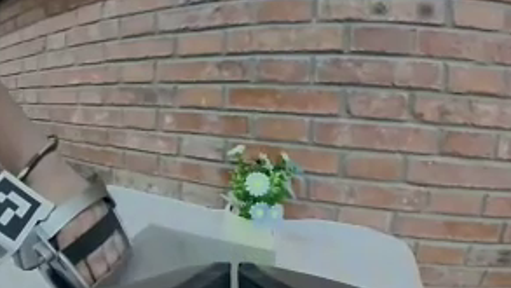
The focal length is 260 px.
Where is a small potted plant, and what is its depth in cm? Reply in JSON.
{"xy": [258, 194], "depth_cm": 39.1}
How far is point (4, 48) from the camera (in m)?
0.906
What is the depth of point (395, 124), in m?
0.451
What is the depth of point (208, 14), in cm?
54.7
